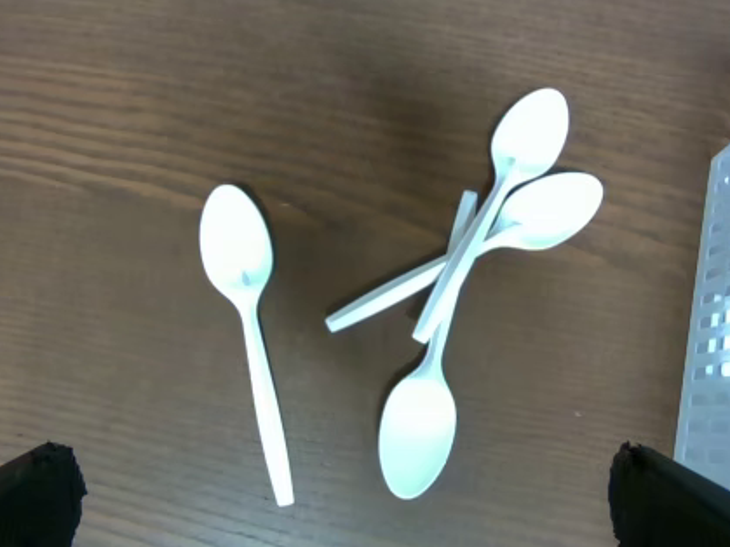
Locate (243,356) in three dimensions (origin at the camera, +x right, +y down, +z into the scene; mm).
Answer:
(-65, 44, 297)

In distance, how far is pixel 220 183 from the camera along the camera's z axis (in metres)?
0.319

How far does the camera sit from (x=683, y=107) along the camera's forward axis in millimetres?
346

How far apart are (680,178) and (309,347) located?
234mm

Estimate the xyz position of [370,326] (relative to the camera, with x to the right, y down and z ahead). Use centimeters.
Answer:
(0.2, 2.8, 30.4)

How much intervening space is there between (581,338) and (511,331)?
0.038 metres

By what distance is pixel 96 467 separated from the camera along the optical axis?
0.279 meters

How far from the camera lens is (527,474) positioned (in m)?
0.291

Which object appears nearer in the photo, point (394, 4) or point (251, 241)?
point (251, 241)

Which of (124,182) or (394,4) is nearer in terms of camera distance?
(124,182)

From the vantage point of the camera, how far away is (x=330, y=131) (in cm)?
32.9

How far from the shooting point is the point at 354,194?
0.321m

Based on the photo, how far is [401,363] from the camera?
0.301 meters

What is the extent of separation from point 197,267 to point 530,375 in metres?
0.188

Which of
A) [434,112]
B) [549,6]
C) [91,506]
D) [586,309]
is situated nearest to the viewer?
[91,506]

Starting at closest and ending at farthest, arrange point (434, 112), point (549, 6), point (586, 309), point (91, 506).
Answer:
point (91, 506), point (586, 309), point (434, 112), point (549, 6)

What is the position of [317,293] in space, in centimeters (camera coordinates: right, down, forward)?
(-2.6, 1.1, 30.7)

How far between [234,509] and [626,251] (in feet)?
0.826

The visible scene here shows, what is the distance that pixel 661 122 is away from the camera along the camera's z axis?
1.123ft

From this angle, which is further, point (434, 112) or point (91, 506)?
point (434, 112)

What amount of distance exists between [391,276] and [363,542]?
0.137 m

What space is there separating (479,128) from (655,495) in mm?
279

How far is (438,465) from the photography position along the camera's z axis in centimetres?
28.3
